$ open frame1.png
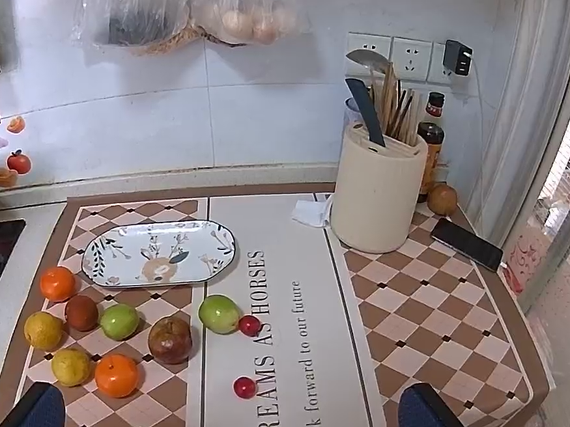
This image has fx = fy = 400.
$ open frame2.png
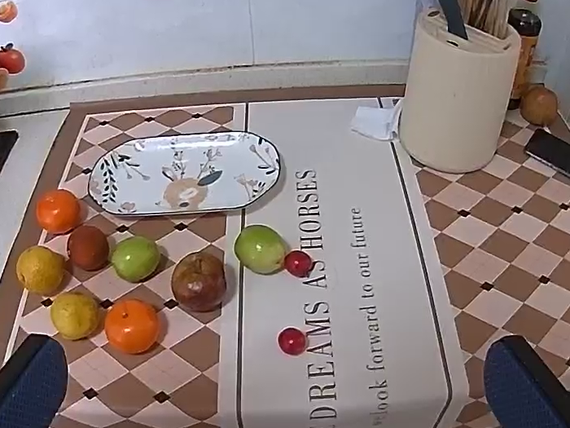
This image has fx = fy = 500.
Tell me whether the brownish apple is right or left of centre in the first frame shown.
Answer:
Left
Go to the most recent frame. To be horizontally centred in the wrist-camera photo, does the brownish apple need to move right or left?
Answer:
Right
